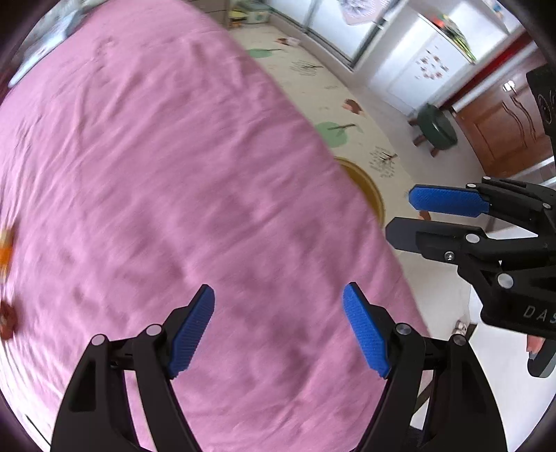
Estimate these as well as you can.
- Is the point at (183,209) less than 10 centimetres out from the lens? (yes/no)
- no
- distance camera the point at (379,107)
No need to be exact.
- 115 centimetres
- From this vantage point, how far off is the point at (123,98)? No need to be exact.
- 24 centimetres
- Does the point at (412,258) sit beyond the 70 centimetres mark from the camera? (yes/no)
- yes
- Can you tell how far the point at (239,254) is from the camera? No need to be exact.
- 24 centimetres
